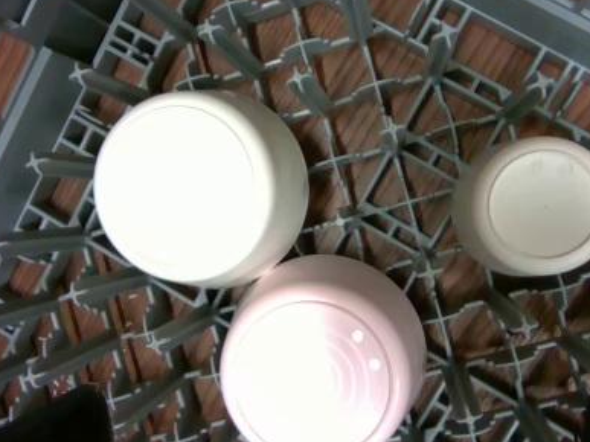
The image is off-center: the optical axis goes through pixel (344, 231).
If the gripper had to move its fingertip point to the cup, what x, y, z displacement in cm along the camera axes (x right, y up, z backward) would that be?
(7.9, 4.4, -10.8)
